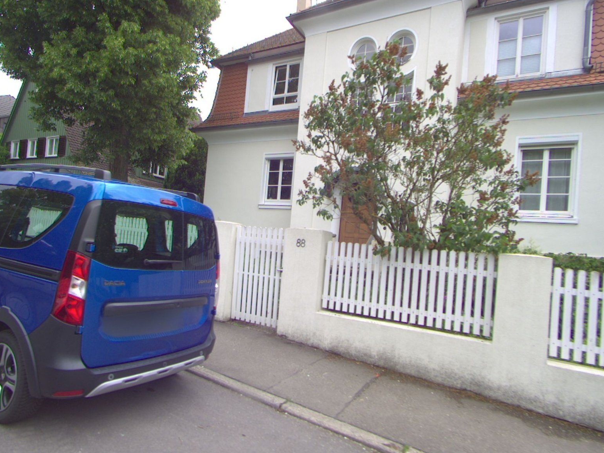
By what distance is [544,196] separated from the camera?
978 centimetres

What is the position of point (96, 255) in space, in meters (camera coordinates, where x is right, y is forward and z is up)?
(-1.32, 2.39, -0.18)

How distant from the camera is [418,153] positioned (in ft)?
18.3

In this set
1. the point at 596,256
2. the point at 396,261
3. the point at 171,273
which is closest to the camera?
the point at 171,273

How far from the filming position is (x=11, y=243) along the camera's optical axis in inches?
108

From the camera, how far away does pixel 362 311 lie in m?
5.27

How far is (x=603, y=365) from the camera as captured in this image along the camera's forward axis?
4678mm

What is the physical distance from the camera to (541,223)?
377 inches

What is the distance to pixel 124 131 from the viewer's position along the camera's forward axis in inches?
570

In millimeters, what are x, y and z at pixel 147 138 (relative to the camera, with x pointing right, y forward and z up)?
(-4740, 11545, 2591)

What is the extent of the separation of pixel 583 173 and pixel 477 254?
5751 millimetres

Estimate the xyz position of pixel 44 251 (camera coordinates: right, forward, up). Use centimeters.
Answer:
(-175, 250, -17)

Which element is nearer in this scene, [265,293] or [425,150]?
[425,150]

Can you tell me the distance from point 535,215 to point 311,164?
5.82 m

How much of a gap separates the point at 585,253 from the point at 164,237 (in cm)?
941

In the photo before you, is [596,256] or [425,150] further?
[596,256]

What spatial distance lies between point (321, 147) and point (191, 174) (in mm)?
16601

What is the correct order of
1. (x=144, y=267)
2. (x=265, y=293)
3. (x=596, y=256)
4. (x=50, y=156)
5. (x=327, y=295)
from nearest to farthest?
(x=144, y=267), (x=327, y=295), (x=265, y=293), (x=596, y=256), (x=50, y=156)

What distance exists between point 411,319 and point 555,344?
1.64 metres

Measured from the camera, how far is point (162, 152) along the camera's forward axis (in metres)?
15.3

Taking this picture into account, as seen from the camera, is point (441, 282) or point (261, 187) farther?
point (261, 187)

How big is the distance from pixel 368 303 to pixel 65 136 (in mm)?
19765

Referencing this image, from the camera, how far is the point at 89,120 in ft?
36.3
